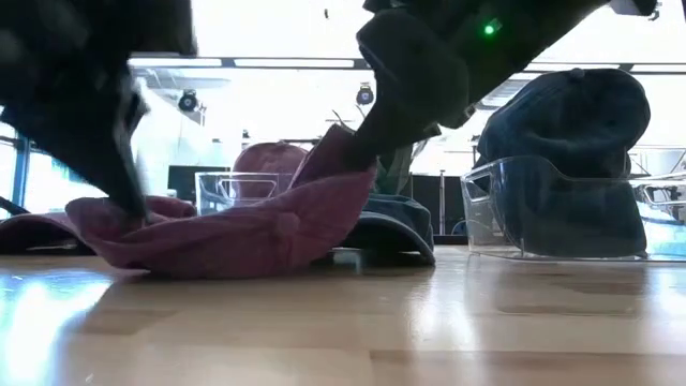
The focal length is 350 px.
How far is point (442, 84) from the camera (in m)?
0.172
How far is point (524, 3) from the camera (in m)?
0.203
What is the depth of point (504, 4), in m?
0.205
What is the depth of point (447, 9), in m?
0.219
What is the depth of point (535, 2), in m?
0.199
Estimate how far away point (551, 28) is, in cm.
20.6
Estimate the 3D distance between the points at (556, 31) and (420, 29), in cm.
8.0
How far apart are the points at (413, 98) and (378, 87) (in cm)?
1.9
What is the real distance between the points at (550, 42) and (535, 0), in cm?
3.1
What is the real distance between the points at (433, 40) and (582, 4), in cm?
8.3
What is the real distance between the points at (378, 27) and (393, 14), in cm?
7.2
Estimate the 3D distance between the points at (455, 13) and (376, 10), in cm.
5.3
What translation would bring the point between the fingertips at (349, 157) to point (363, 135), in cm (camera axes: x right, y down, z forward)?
1.0, -1.4, -2.4
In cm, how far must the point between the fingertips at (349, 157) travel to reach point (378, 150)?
3.5
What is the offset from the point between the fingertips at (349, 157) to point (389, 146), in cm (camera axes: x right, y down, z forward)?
2.9, -0.4, -3.5
